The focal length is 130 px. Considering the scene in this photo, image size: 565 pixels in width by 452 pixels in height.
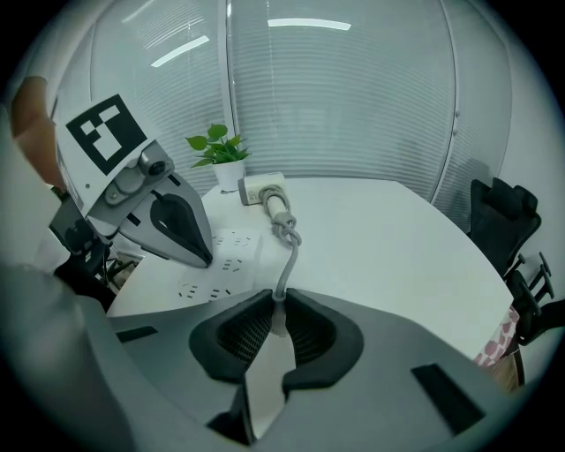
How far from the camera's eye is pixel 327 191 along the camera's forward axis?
39.9 cm

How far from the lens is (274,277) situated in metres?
0.181

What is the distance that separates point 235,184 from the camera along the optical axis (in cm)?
42.2

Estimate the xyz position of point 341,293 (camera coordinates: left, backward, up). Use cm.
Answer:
(-7.7, -15.6, -9.2)

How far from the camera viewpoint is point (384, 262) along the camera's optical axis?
185mm

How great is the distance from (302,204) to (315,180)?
18.8 cm

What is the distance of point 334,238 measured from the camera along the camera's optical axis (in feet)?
0.784

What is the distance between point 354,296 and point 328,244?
0.099 meters

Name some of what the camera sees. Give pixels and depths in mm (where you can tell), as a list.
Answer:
- white bench (379, 238): 229 mm
- plug (279, 319)

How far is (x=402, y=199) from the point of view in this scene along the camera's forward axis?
0.353m

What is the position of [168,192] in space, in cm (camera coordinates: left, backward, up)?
(12.4, -11.6, 3.3)

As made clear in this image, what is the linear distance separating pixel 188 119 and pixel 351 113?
67.6 cm

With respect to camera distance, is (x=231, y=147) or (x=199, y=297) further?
(x=231, y=147)

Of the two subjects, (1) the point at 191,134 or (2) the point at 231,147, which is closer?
(2) the point at 231,147

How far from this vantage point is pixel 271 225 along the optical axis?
0.277m

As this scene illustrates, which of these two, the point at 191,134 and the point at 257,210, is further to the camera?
the point at 191,134

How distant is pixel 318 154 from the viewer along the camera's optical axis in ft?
1.663

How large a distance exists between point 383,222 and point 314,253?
19.4 centimetres
